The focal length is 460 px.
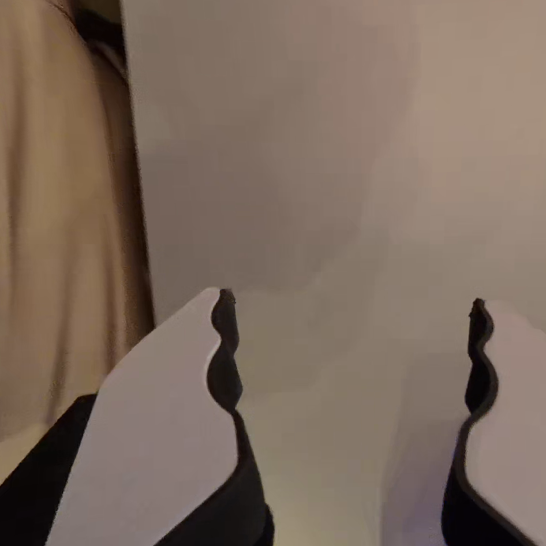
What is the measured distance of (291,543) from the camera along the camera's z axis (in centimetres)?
22.3

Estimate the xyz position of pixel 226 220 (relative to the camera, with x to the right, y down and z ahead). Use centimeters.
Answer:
(-1.8, -2.1, 22.2)

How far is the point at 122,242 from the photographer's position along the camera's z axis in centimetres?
23.6

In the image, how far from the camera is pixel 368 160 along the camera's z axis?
22.6 cm

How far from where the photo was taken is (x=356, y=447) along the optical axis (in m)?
0.226

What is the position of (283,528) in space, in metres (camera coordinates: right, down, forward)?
(0.006, 0.131, 0.223)

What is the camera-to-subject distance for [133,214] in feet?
0.787

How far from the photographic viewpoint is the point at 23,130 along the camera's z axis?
0.754 ft

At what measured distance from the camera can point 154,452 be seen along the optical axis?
77mm

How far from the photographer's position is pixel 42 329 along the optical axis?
22.9cm

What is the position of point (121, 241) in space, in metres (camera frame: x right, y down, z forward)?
(-0.067, -0.012, 0.235)

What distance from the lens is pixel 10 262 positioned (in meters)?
0.223
